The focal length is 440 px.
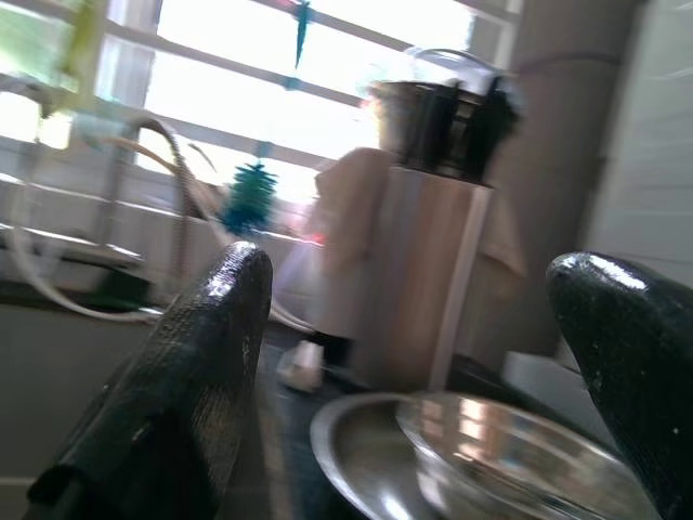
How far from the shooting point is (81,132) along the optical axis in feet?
1.681

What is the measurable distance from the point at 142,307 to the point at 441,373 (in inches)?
14.92

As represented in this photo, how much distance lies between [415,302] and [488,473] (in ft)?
0.544

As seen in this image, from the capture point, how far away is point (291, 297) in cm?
60.1

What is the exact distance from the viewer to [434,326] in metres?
0.433

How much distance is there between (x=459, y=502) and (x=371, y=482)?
5.7cm

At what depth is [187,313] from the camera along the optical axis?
6.8 cm

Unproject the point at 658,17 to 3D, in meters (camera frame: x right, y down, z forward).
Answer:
(0.400, -0.302, 0.568)

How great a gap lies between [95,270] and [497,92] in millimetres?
525

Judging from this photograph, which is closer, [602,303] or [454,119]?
[602,303]

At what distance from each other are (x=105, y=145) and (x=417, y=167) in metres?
0.378

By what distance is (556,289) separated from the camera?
0.100m

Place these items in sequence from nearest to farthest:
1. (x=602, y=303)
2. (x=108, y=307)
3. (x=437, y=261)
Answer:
(x=602, y=303)
(x=437, y=261)
(x=108, y=307)

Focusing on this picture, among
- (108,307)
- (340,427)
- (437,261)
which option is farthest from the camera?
(108,307)

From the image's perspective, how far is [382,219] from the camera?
0.453m

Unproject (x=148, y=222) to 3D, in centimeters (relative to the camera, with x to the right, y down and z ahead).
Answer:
(-25.7, -3.8, 55.9)

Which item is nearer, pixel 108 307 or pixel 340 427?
pixel 340 427

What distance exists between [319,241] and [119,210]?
0.852ft

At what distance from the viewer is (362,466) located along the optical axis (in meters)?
0.293

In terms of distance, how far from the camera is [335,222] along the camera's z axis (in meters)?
0.507

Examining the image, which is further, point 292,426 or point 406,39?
point 406,39

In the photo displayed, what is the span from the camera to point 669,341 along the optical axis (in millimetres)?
66

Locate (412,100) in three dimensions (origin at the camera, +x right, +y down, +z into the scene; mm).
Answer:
(71, -171, 494)
